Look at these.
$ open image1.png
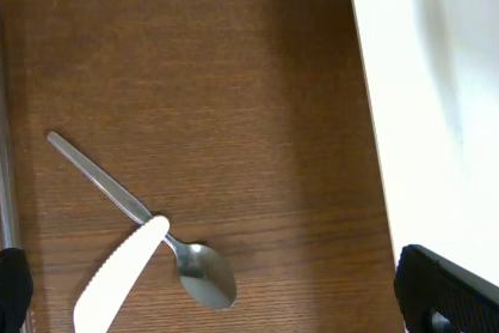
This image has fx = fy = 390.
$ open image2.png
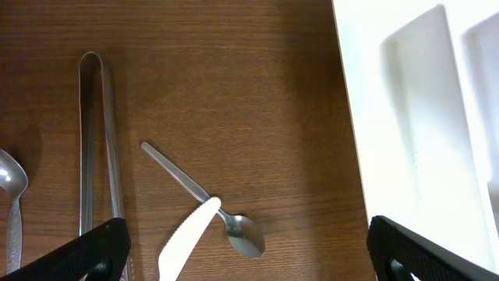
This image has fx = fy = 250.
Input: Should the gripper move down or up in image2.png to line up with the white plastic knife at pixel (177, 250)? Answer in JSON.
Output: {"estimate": "down"}
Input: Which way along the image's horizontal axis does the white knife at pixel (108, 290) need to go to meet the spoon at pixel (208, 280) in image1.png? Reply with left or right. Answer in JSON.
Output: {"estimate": "right"}
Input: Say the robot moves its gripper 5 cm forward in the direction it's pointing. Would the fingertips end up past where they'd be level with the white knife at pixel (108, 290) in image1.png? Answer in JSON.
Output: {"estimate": false}
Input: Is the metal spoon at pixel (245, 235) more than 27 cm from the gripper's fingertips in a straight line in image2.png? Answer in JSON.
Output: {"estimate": false}
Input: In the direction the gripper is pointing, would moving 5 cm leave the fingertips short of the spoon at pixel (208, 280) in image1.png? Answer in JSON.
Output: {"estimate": true}
